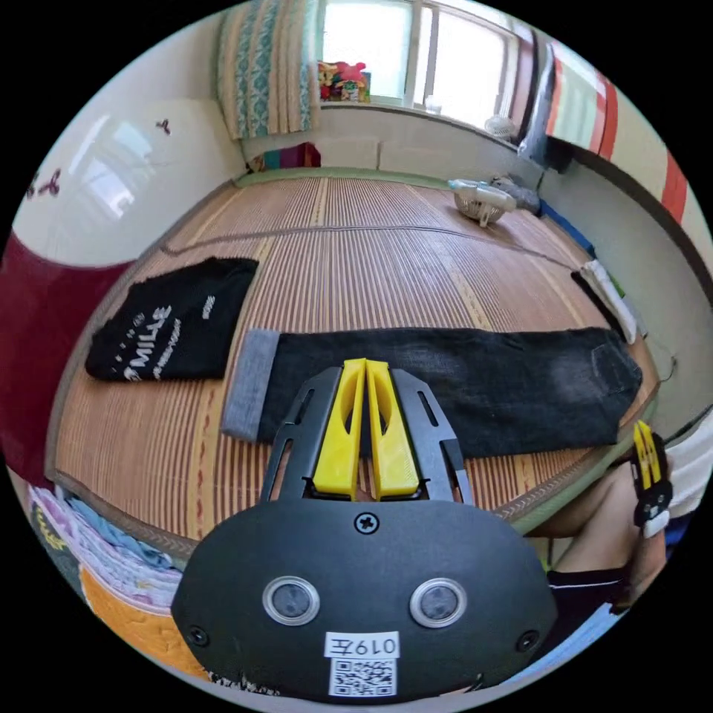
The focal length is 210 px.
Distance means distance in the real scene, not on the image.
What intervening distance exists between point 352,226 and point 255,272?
45.7 cm

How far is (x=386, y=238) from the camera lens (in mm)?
715

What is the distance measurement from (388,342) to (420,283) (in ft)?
0.845

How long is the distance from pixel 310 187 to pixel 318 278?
107.3 centimetres

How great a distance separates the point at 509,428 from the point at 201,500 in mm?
622

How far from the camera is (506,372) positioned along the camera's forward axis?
429 mm

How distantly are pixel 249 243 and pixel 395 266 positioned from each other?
22.85 inches

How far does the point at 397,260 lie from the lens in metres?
0.631

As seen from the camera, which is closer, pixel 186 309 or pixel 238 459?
pixel 238 459

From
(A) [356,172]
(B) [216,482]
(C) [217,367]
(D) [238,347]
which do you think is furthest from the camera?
(A) [356,172]

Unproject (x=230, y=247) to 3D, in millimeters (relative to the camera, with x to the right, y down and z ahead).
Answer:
(-520, -448, 668)

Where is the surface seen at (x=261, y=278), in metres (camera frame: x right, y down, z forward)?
(-0.304, -0.249, 0.572)

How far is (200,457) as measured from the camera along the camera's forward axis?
0.299m

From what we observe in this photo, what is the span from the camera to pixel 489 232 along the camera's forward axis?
37.38 inches

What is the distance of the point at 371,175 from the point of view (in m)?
1.387

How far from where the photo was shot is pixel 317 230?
743 millimetres

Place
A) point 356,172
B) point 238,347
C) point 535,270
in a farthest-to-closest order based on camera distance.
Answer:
point 356,172, point 535,270, point 238,347

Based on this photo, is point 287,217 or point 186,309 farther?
point 287,217

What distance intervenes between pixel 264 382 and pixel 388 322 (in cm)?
30.4

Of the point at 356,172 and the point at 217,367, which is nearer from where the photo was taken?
the point at 217,367

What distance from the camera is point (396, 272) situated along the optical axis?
59.4 centimetres

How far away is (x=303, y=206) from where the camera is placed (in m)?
0.891

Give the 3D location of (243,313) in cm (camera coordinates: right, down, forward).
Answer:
(-30.9, -12.2, 49.4)
